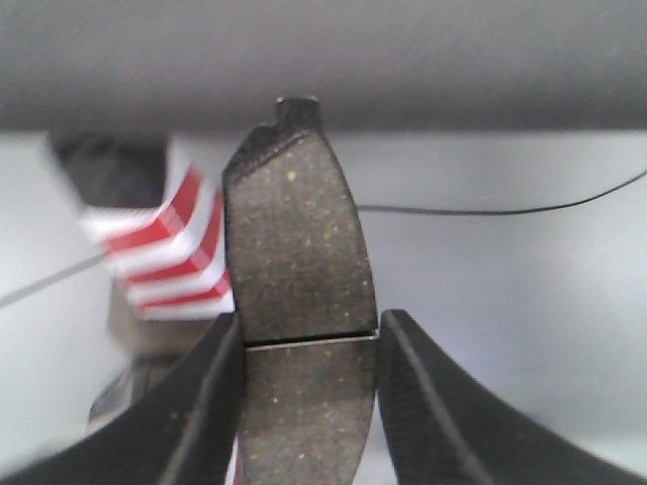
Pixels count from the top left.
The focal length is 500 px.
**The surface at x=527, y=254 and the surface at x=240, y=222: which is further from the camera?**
the surface at x=527, y=254

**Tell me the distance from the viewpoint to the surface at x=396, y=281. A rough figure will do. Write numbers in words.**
one thousand seventy-three millimetres

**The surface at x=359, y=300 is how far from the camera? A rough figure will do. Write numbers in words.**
one hundred twenty-nine millimetres

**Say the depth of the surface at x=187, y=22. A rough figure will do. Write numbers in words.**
four hundred thirteen millimetres

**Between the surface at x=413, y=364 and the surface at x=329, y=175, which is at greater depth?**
the surface at x=329, y=175

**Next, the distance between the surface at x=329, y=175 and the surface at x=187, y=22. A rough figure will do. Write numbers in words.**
three hundred forty-two millimetres

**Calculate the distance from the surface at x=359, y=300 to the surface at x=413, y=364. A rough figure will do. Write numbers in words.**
thirty-eight millimetres

